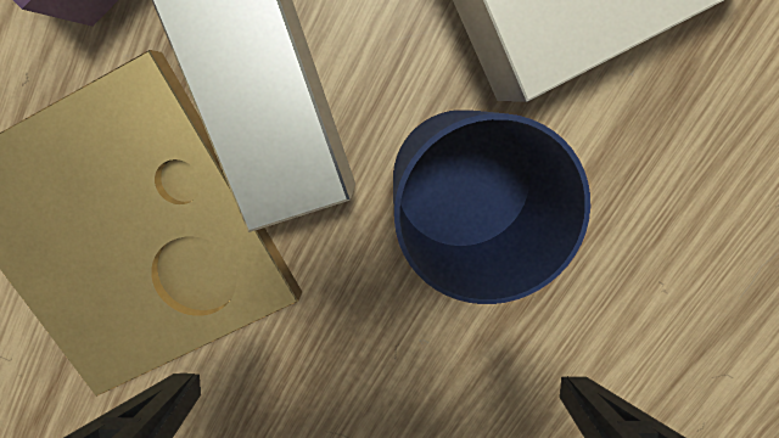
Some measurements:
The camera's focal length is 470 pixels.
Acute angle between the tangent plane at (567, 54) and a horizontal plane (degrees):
0
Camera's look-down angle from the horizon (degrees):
75
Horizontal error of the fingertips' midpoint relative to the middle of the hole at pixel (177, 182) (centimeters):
7
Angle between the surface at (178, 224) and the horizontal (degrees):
0
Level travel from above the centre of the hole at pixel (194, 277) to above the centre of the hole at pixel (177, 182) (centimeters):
3
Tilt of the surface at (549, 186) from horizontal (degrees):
89
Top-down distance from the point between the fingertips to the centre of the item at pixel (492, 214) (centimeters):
4
